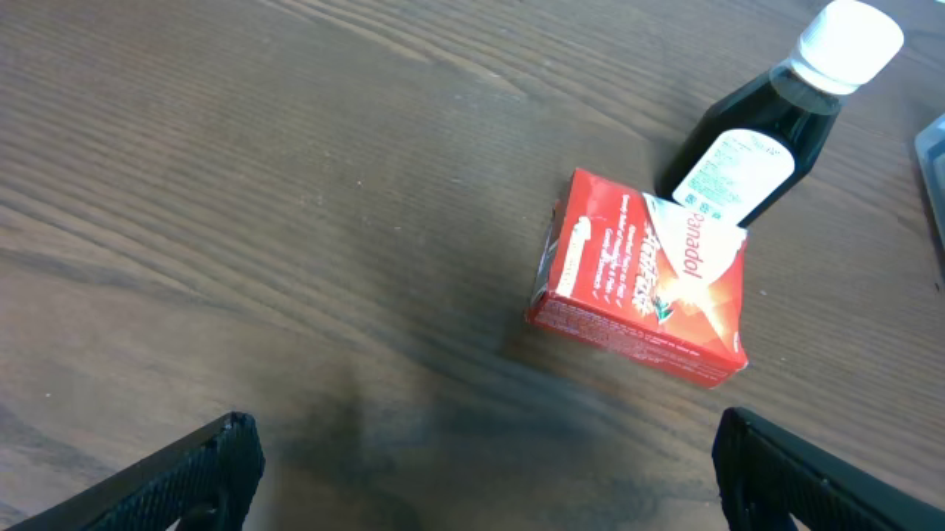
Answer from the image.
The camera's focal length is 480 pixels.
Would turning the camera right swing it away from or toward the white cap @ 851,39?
toward

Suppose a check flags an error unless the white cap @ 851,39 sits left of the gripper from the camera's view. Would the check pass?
no

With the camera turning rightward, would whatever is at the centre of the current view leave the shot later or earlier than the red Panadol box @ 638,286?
earlier

